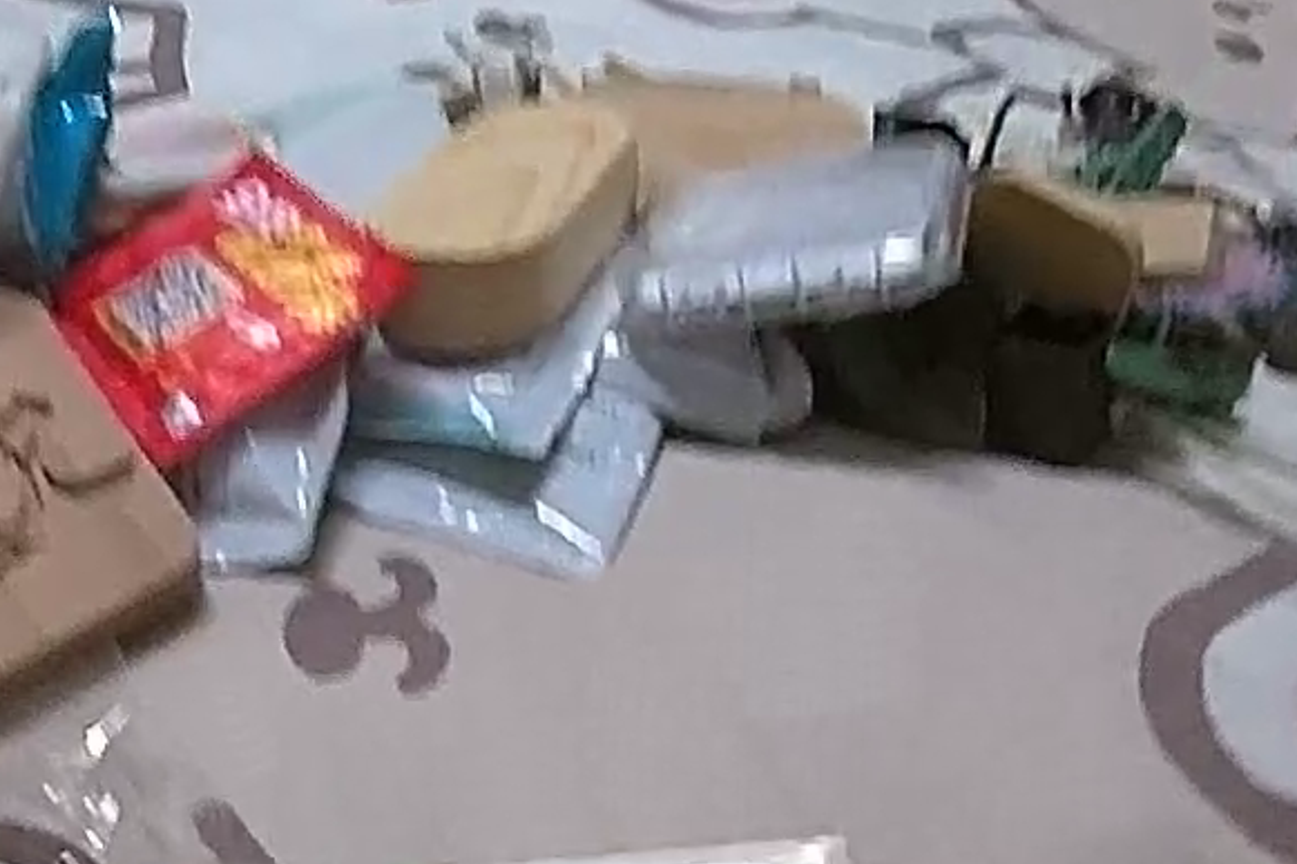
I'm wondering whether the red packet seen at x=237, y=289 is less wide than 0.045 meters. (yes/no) No
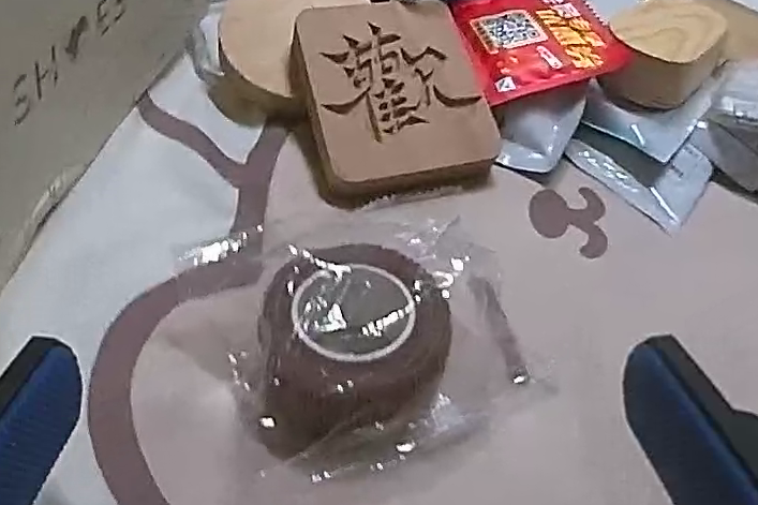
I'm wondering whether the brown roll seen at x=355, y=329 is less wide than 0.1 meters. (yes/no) Yes
